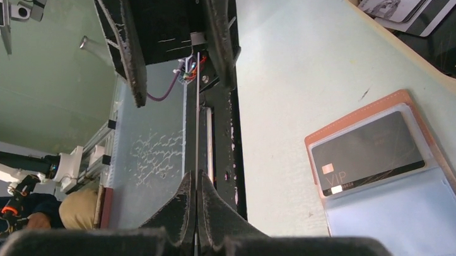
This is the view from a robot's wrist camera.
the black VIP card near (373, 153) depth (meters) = 0.239
